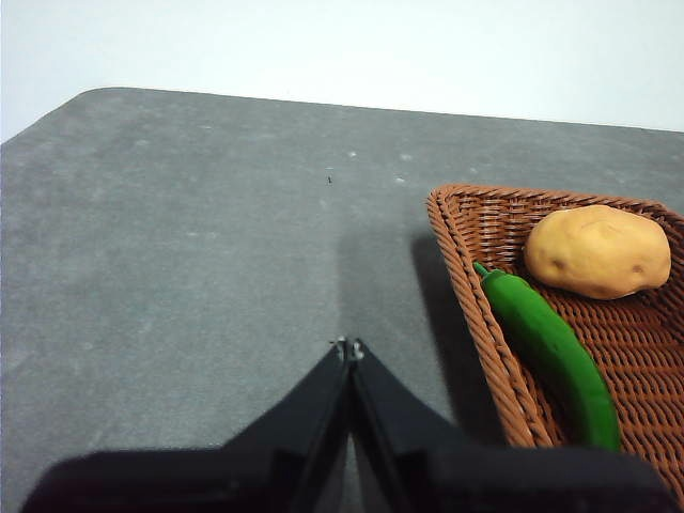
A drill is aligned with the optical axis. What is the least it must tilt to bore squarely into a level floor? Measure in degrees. 57
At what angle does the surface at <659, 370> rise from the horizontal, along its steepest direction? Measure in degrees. 0
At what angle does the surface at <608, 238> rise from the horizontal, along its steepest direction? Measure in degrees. 37
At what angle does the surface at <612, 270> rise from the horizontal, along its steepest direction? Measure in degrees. 78
